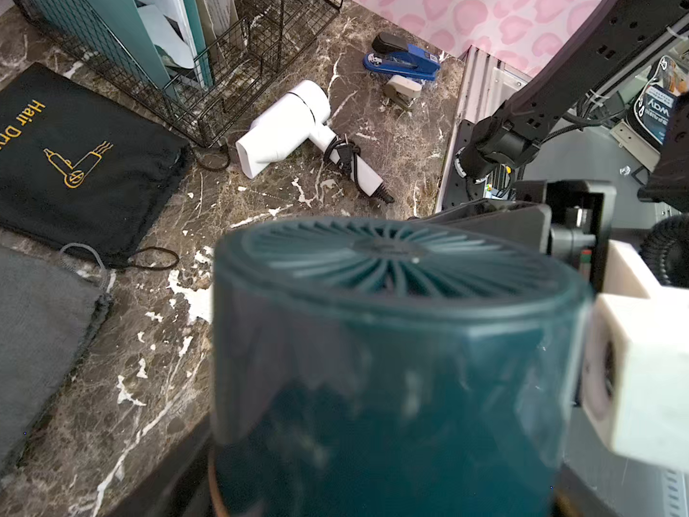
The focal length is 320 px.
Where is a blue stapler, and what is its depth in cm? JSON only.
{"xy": [397, 58], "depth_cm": 61.5}
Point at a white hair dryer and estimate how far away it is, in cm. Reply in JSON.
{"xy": [291, 122], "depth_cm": 46.2}
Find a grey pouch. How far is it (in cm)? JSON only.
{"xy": [6, 316], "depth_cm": 35.2}
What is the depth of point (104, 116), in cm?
44.1
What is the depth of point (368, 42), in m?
0.65
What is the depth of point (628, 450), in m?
0.08
